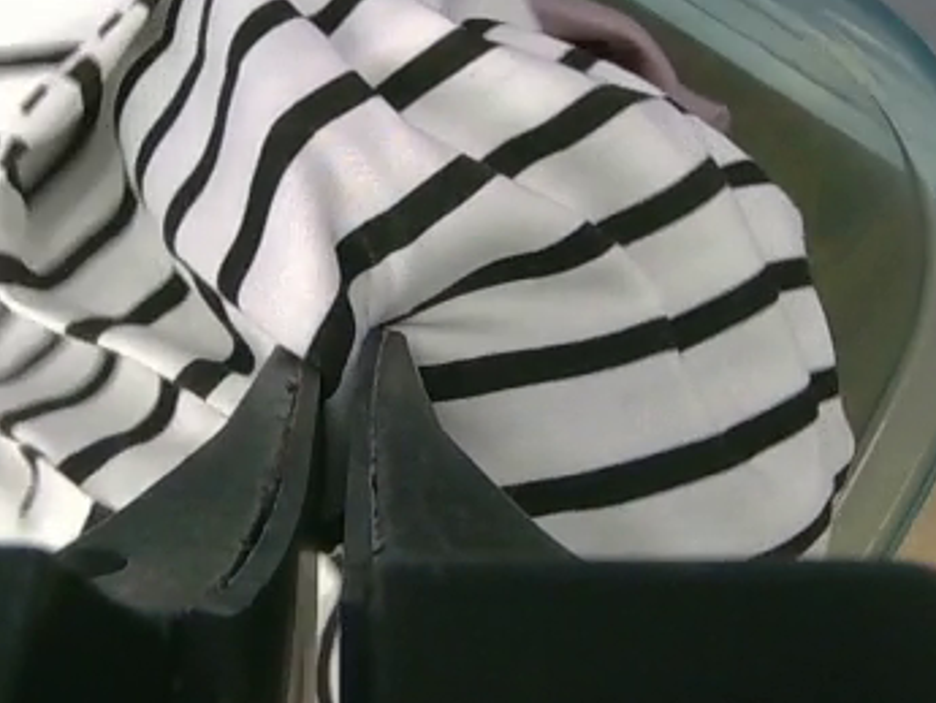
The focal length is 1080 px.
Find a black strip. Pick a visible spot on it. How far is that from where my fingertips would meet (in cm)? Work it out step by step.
Where the fingertips would meet: at (347, 361), depth ≈ 14.9 cm
Black strip: at (335, 99), depth ≈ 16.0 cm
Forward = object depth - fingertip depth = 16.0 - 14.9 = 1.1 cm
Right of the fingertips ≈ -0.2 cm
Down from the fingertips ≈ -3.7 cm
Total distance = sqrt(forward^2 + right^2 + down^2) = sqrt(1.1^2 + (-0.2)^2 + (-3.7)^2) = 3.9 cm
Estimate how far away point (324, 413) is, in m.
0.112
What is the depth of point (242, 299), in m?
0.158
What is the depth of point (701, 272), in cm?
15.4
